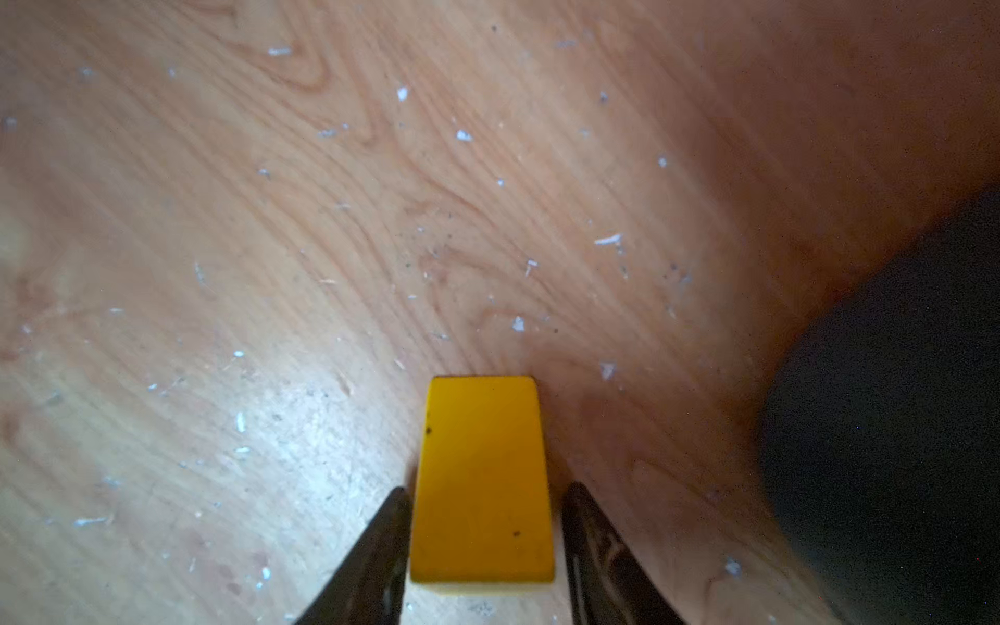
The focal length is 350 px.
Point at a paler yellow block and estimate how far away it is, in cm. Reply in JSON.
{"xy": [480, 543], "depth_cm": 7.0}
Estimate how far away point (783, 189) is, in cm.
9.3
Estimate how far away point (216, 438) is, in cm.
10.1
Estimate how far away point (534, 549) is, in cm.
7.0
